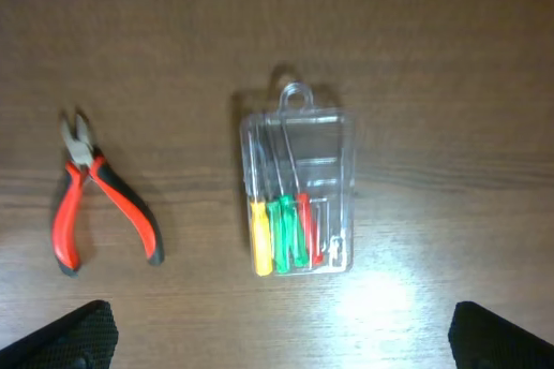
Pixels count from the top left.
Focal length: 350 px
* **forward reach from the fingertips to the handle at (120, 193):** 5 in.
* **jaw tips to the red pliers forward along the gripper's axis:** 5 in.
* **the handle at (120, 193) horizontal side vs hand:** Left.
* **the red pliers offset left or right of the jaws:** 5 in to the left.
